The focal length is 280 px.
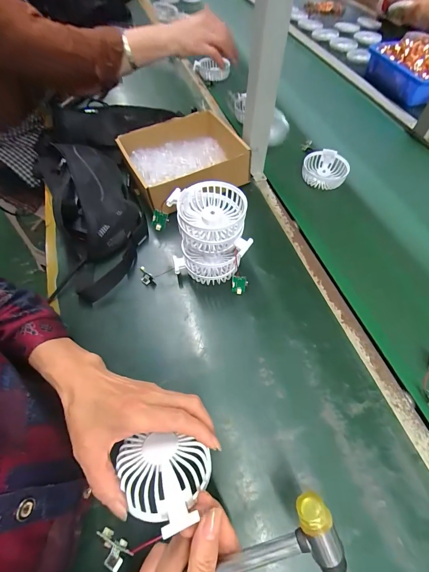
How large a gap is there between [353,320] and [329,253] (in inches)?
9.06

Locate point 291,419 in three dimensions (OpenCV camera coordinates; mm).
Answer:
(95, 164, 341)

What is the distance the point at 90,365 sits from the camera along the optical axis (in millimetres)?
298

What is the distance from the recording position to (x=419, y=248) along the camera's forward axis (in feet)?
1.768

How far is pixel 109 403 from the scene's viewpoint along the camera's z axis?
0.257 metres

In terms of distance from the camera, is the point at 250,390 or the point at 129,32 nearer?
the point at 250,390

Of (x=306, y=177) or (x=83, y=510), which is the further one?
(x=306, y=177)

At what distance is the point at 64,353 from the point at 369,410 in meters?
0.364

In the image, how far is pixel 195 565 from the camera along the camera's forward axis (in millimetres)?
206

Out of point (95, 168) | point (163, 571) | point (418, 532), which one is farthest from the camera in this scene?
point (95, 168)

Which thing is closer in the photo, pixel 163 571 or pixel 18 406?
pixel 163 571

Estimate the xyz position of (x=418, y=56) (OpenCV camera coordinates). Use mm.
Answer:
(507, -570, 689)

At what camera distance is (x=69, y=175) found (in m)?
0.476

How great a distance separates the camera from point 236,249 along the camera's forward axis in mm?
396

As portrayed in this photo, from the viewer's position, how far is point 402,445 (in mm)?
320

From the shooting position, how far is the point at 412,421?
33.8 cm

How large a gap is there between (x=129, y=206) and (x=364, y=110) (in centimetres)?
71.6

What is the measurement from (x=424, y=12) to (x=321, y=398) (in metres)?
1.183

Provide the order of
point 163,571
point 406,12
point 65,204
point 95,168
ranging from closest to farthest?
1. point 163,571
2. point 65,204
3. point 95,168
4. point 406,12

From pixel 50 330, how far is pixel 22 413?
95 millimetres

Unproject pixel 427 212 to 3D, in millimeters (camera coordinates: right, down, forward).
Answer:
(417, -144, 543)

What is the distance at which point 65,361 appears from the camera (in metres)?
0.293

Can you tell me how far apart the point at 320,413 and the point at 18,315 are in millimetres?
377
